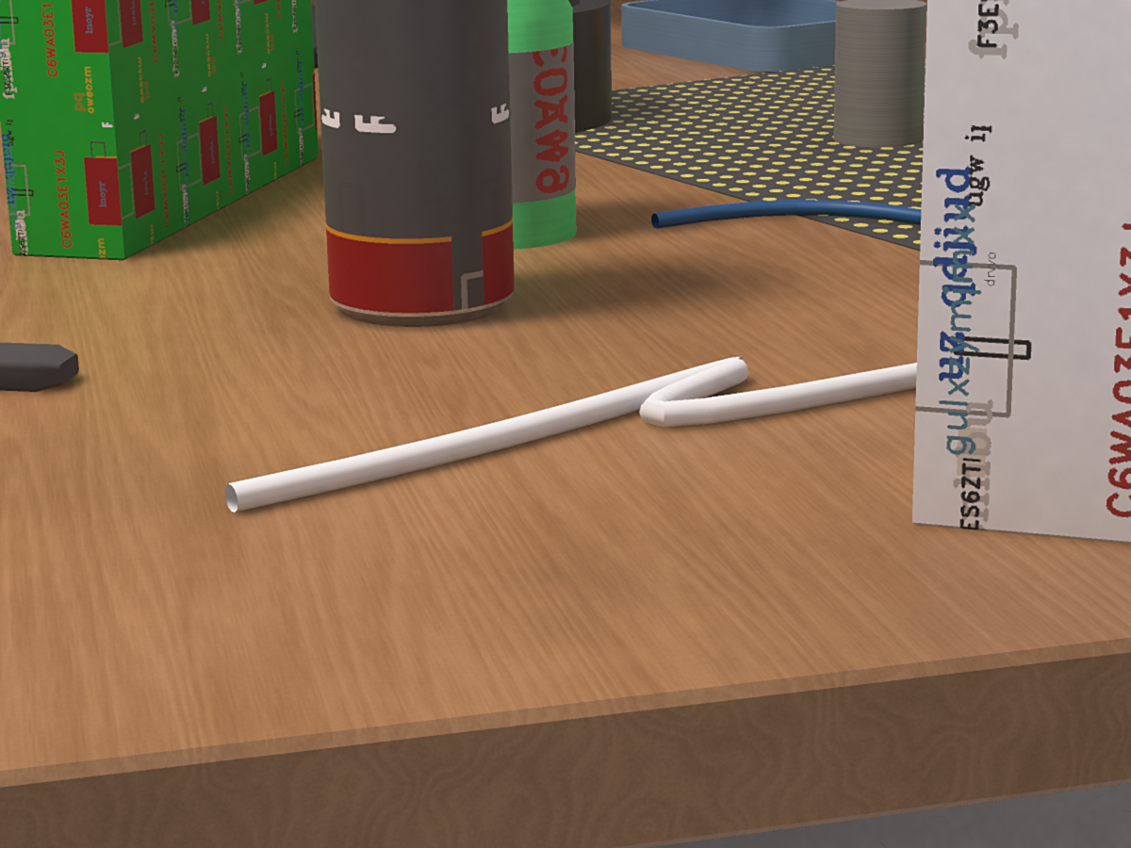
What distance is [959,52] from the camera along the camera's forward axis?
0.447 meters

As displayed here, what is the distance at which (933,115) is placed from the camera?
0.453 m

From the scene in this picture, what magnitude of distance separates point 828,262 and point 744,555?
0.845ft

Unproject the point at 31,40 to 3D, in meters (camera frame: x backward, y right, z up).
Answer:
(-0.710, -0.165, 0.119)

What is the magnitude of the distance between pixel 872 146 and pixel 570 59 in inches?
7.65

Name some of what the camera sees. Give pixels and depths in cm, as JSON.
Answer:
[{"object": "tray", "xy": [732, 39], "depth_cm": 108.1}]

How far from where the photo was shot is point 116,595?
449 mm

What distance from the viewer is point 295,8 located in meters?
0.852

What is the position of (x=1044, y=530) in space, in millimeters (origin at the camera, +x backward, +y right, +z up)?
(-470, 98, -22)

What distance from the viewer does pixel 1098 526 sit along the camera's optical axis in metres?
0.466

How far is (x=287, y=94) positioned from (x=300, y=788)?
50.2 centimetres

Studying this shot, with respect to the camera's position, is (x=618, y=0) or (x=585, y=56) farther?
(x=618, y=0)

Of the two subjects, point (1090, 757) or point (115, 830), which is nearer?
point (115, 830)

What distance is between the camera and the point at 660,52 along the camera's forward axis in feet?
3.711

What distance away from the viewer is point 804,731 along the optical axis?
40.7 centimetres

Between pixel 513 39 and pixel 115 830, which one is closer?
pixel 115 830

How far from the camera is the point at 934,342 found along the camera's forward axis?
0.466 m

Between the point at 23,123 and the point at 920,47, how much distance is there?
1.145 ft
